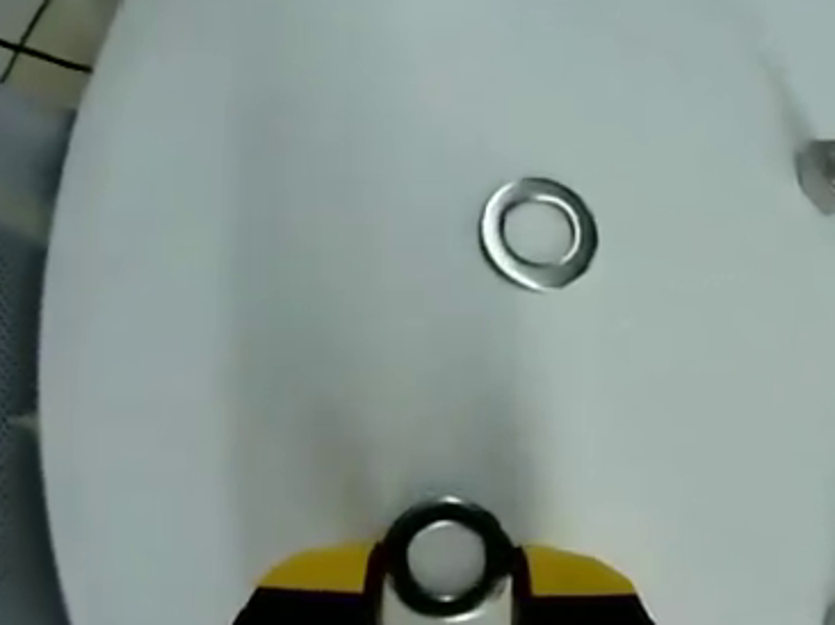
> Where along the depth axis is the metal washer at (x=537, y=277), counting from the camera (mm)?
134
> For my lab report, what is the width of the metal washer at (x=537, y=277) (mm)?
34
